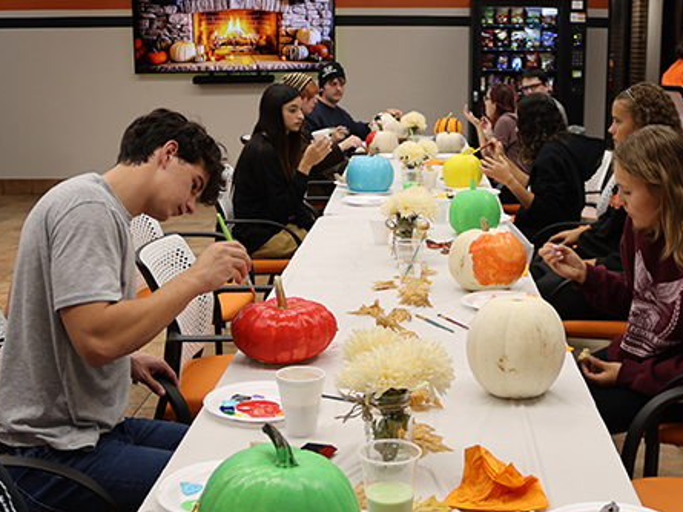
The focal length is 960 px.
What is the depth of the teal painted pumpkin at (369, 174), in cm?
503.1
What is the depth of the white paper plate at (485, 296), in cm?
278.5
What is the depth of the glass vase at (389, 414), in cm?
159.6
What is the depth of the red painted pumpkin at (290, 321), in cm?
221.7
